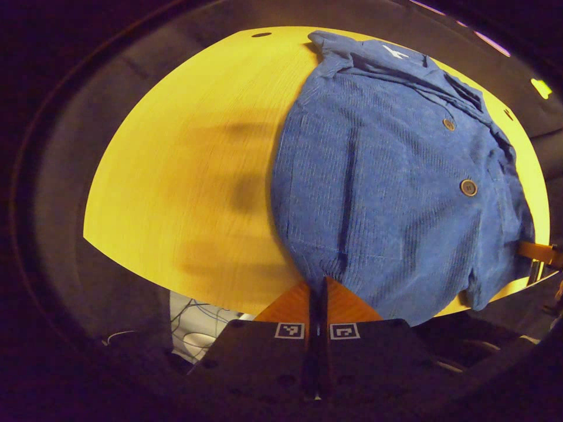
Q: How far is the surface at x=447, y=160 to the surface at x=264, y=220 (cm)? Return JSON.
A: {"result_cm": 22}
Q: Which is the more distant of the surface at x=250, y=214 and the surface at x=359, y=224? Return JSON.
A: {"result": "surface at x=250, y=214"}
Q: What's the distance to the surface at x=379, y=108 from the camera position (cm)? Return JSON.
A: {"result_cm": 17}
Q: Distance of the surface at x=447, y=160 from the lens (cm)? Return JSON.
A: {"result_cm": 15}
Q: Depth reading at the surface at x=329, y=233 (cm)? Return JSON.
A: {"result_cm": 15}
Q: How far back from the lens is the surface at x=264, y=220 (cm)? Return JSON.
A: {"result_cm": 17}
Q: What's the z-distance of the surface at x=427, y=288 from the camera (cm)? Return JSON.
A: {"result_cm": 13}
